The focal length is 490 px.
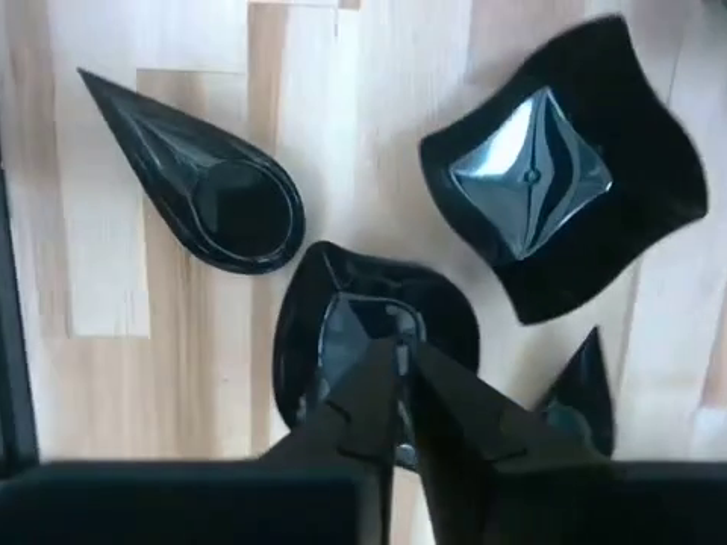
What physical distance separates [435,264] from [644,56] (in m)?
0.121

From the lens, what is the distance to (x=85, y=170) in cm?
19.9

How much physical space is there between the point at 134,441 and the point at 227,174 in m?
0.134

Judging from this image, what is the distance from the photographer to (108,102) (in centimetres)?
17.3

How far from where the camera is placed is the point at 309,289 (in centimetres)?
19.6

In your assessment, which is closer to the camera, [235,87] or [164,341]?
[235,87]

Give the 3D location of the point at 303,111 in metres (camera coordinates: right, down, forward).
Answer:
(-0.024, -0.065, 0.200)

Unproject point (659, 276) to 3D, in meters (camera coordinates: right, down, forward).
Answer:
(0.135, 0.002, 0.225)

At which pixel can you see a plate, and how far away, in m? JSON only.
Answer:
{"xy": [377, 324], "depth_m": 0.191}

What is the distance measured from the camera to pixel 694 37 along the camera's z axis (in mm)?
203

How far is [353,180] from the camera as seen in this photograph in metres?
0.207

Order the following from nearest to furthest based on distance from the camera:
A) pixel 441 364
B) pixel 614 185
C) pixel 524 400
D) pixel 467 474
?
pixel 467 474, pixel 441 364, pixel 614 185, pixel 524 400

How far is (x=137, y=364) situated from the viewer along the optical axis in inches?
8.63

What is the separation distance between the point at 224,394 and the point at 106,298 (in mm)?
67

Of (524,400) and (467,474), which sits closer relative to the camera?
(467,474)

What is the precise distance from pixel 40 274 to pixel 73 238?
0.022 meters

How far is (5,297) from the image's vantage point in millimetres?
209

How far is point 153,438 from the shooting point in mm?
228
